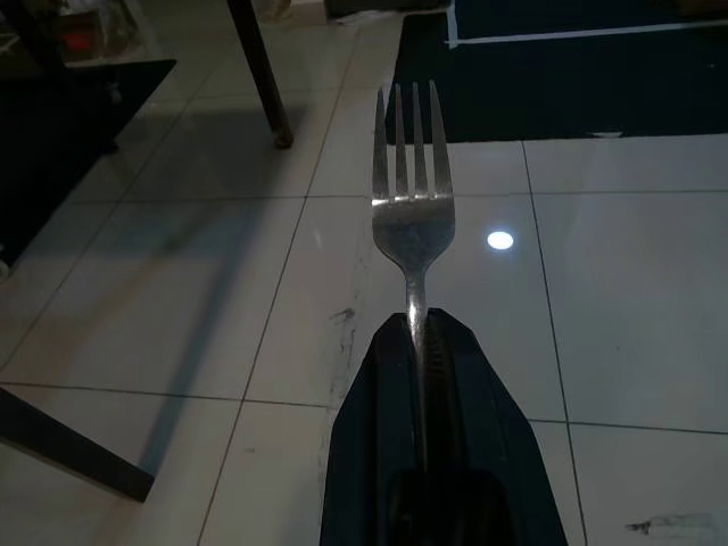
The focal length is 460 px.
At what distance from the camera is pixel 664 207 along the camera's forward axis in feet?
3.315

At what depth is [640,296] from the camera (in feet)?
2.886

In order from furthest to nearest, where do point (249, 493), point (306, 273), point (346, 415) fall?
1. point (306, 273)
2. point (249, 493)
3. point (346, 415)

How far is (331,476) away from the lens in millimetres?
73

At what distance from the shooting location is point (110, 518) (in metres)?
0.761

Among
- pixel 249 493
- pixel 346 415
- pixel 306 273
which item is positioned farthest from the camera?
pixel 306 273

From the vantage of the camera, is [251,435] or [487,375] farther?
[251,435]

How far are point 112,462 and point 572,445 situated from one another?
27.65 inches

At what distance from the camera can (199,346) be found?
95.1cm

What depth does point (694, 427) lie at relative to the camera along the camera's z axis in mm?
722

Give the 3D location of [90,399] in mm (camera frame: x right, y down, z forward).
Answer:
(-531, 259, 909)

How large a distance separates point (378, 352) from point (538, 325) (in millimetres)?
857

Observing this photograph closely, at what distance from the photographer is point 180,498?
0.764 m

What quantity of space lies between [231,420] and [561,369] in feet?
1.937

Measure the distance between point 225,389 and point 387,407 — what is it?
0.876 m

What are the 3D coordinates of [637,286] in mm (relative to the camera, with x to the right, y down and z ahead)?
(527, 37, 895)

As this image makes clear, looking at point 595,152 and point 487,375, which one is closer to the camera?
point 487,375

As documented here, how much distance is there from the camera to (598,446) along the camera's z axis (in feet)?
2.373

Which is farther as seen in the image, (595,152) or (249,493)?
(595,152)

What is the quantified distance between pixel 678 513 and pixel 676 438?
0.360 ft

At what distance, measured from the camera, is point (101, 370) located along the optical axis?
3.111 feet

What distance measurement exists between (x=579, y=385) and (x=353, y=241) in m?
0.552

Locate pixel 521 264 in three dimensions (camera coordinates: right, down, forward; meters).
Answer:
(0.328, -0.005, 0.968)
